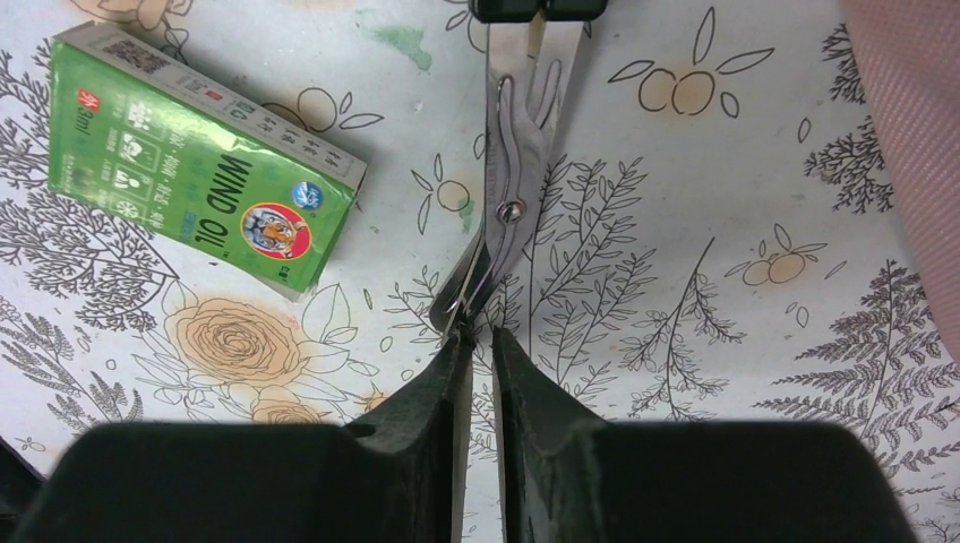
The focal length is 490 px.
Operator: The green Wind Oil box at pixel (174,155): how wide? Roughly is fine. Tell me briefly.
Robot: Somewhere near 0.04 m.
